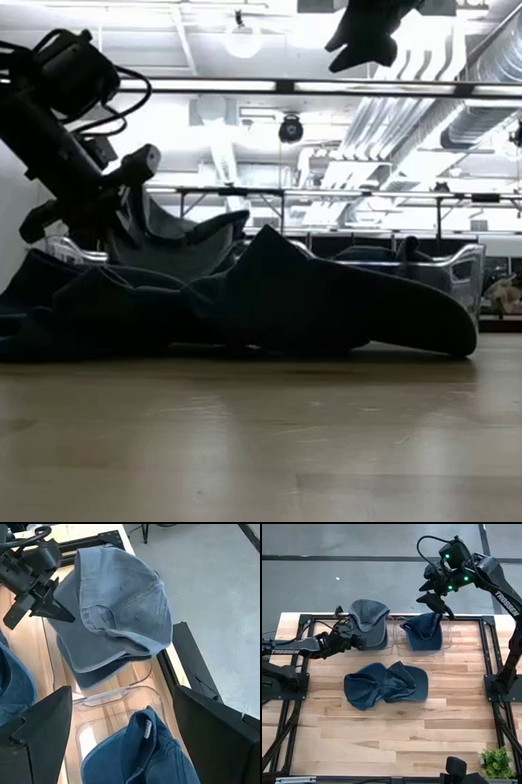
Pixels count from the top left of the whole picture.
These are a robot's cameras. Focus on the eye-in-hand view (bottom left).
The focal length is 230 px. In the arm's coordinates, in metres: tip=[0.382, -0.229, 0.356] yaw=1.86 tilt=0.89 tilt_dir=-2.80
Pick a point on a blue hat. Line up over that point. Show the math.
Blue hat: at (147, 748)
Spot straight below the gripper: (122, 763)
Error right in the image ≈ 0.041 m
Error up in the image ≈ 0.020 m
Image right, in the arm's axes = (cos(yaw), sin(yaw)) = (cos(1.86), sin(1.86)) = (-0.285, 0.958)
Image up, in the arm's axes = (-sin(yaw), cos(yaw)) = (-0.958, -0.285)
Move = error right * image right + error up * image up = 0.041 * (-0.285, 0.958) + 0.020 * (-0.958, -0.285) = (-0.031, 0.034) m
Goal = tip + move = (0.382, -0.229) + (-0.031, 0.034) = (0.351, -0.195) m
Distance to move = sqrt((-0.031)^2 + 0.034^2) = 0.046 m
Lined up to begin with (within 0.02 m)? 0.046 >= 0.02, so no
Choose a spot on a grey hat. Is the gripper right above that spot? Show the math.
Grey hat: at (118, 593)
Spot straight below the gripper: (122, 763)
Error right in the image ≈ 0.002 m
Error up in the image ≈ 0.276 m
Image right, in the arm's axes = (cos(yaw), sin(yaw)) = (cos(1.86), sin(1.86)) = (-0.285, 0.958)
Image up, in the arm's axes = (-sin(yaw), cos(yaw)) = (-0.958, -0.285)
Move = error right * image right + error up * image up = 0.002 * (-0.285, 0.958) + 0.276 * (-0.958, -0.285) = (-0.265, -0.077) m
Goal = tip + move = (0.382, -0.229) + (-0.265, -0.077) = (0.117, -0.306) m
Distance to move = sqrt((-0.265)^2 + (-0.077)^2) = 0.276 m
Lined up (within 0.02 m)? 0.276 >= 0.02, so no
